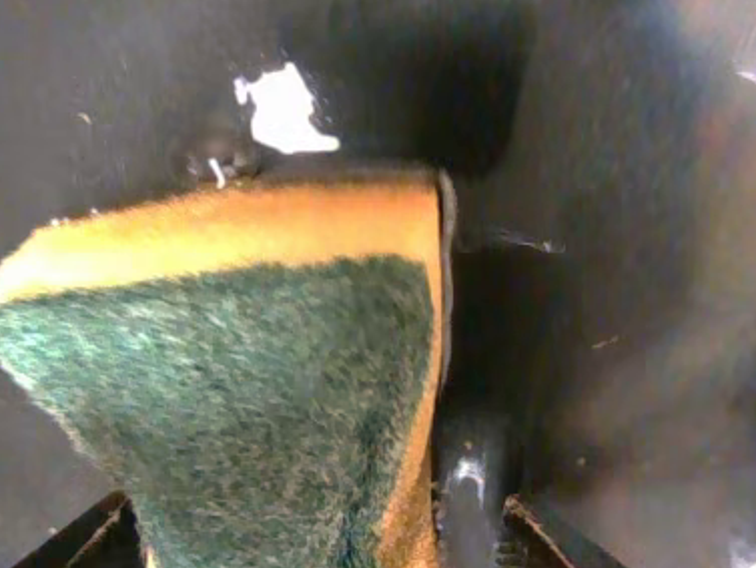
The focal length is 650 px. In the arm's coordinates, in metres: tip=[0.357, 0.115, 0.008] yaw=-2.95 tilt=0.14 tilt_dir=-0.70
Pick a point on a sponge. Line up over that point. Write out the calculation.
Sponge: pixel (265, 432)
Spot straight below the gripper: (317, 529)
Error right in the image ≈ -0.006 m
Error up in the image ≈ 0.024 m
Image right, in the arm's axes = (cos(yaw), sin(yaw)) = (cos(-2.95), sin(-2.95)) = (-0.982, -0.190)
Image up, in the arm's axes = (-sin(yaw), cos(yaw)) = (0.190, -0.982)
Move = error right × image right + error up × image up = -0.006 × (-0.982, -0.190) + 0.024 × (0.190, -0.982) = (0.010, -0.022) m
Target = tip + move = (0.357, 0.115) + (0.010, -0.022) = (0.367, 0.093) m
Length of the move = √(0.010² + (-0.022)²) = 0.024 m
Lined up to begin with (within 0.02 m)? 0.024 ≥ 0.02, so no
